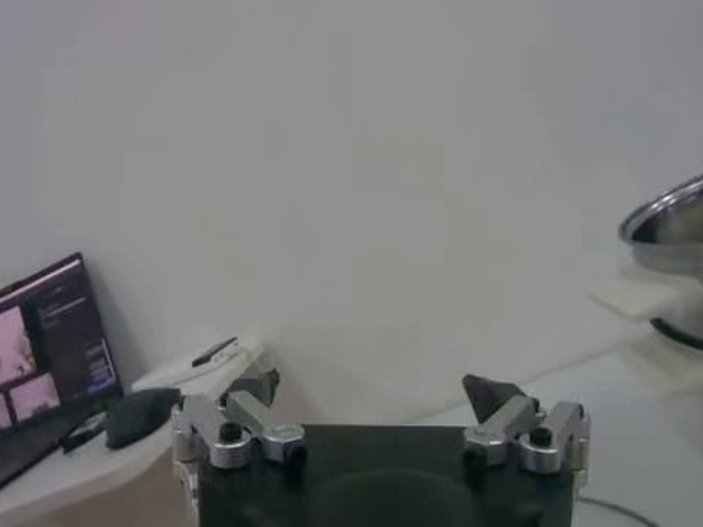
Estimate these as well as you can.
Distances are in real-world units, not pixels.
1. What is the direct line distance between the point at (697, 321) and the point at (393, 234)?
0.420 m
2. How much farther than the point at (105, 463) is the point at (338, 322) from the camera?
0.265 m
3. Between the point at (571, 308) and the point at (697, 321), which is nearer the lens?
the point at (697, 321)
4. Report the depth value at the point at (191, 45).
0.691 m
